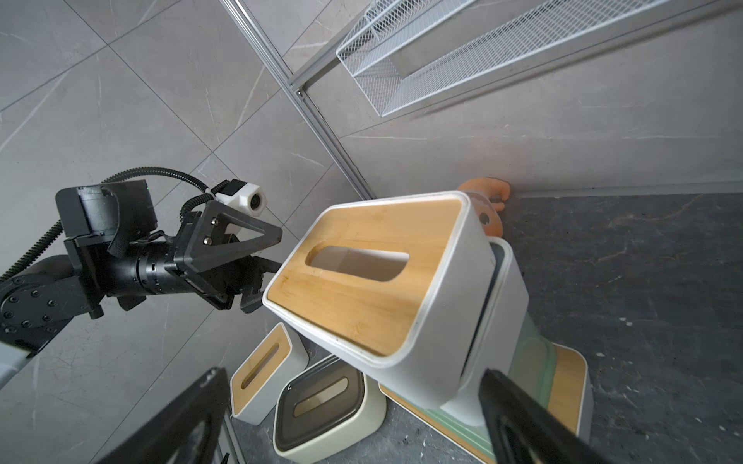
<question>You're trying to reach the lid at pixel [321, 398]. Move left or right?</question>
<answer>Left.</answer>
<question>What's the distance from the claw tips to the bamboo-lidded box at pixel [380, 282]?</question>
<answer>0.082 m.</answer>
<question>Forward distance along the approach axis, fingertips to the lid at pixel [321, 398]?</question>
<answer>0.215 m.</answer>
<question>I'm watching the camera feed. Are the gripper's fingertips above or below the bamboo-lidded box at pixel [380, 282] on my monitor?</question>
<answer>Below.</answer>
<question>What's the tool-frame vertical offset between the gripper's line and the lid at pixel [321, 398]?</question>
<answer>0.345 m down.</answer>
